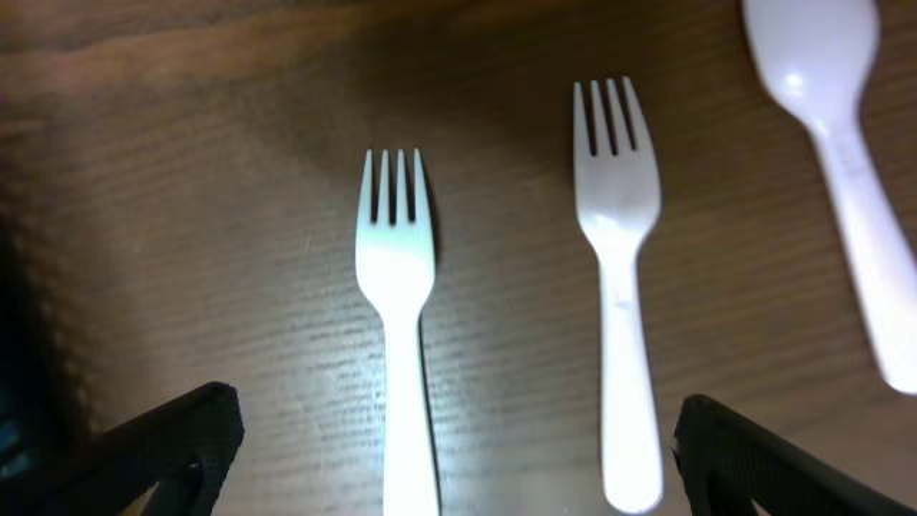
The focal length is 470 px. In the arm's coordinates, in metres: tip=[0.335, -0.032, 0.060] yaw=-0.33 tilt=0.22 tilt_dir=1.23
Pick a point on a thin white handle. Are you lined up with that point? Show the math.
Thin white handle: pixel (880, 257)
Spot straight below the gripper: (454, 312)
Offset right in the picture ≈ 0.144 m
Offset up in the picture ≈ 0.021 m
Picture right, in the arm's axes = (cos(yaw), sin(yaw)) = (cos(-0.33), sin(-0.33)) = (0.946, -0.324)
Picture up, in the arm's axes = (-sin(yaw), cos(yaw)) = (0.324, 0.946)
Move = offset right * picture right + offset up * picture up = 0.144 * (0.946, -0.324) + 0.021 * (0.324, 0.946) = (0.143, -0.027) m
Goal = tip + move = (0.335, -0.032) + (0.143, -0.027) = (0.478, -0.059) m
Length of the move = sqrt(0.143^2 + (-0.027)^2) = 0.146 m
Lined up (within 0.02 m)? 0.146 >= 0.02, so no
